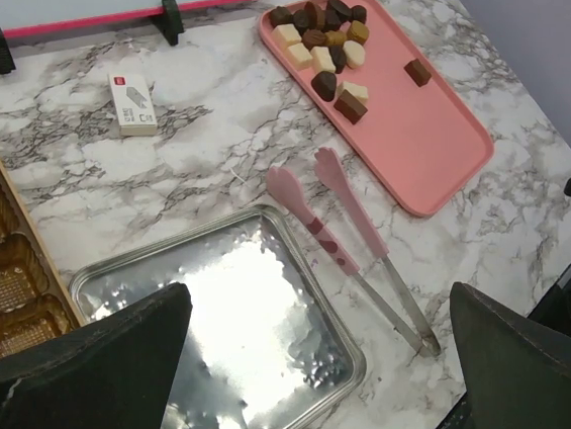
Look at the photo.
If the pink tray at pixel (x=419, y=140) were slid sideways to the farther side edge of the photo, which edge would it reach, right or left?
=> left
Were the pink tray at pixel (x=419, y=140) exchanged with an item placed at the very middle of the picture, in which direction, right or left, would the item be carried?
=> right
